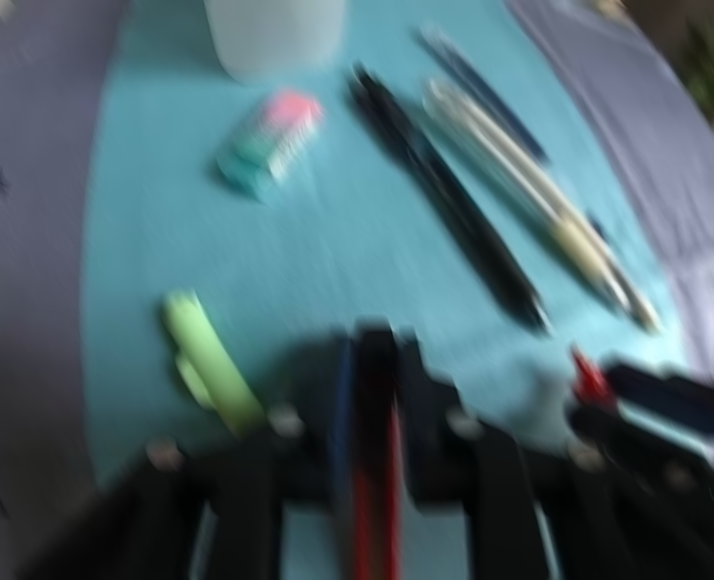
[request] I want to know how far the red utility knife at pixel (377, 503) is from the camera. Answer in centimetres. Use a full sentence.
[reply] The red utility knife at pixel (377, 503) has a depth from the camera of 11.1 cm.
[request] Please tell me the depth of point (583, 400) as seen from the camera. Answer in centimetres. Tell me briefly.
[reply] Looking through the camera, point (583, 400) is about 11.0 cm away.
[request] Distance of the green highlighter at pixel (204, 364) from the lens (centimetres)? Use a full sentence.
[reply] In this image, the depth of the green highlighter at pixel (204, 364) is roughly 11.5 cm.
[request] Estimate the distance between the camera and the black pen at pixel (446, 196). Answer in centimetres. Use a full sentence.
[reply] The distance from the camera to the black pen at pixel (446, 196) comes out to 14.8 cm.
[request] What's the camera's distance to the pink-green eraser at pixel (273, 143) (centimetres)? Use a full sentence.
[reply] The distance between the lens and the pink-green eraser at pixel (273, 143) is 14.2 cm.
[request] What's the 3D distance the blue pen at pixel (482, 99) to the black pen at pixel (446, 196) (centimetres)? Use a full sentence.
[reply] The blue pen at pixel (482, 99) and the black pen at pixel (446, 196) sit about 6.5 cm from each other.
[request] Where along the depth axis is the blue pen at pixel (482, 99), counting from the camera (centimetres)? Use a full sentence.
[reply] The distance between the lens and the blue pen at pixel (482, 99) is 17.0 cm.
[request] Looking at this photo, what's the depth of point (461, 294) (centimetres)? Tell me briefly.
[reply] The distance between the lens and point (461, 294) is 14.0 cm.
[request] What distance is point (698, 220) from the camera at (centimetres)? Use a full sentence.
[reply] From the viewpoint of this photo, point (698, 220) is 16.2 cm away.
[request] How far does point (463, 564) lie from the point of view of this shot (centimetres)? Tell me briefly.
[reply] Along the camera's viewing axis, point (463, 564) is 11.1 cm out.
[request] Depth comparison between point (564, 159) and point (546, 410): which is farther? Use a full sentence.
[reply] When point (564, 159) and point (546, 410) are compared by camera distance, the farther is point (564, 159).
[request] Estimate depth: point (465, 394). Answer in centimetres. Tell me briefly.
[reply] The z-distance from the camera to point (465, 394) is 12.9 cm.
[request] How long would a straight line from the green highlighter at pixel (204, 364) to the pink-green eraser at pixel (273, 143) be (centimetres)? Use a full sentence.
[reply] The segment joining the green highlighter at pixel (204, 364) and the pink-green eraser at pixel (273, 143) has a length of 8.5 cm.
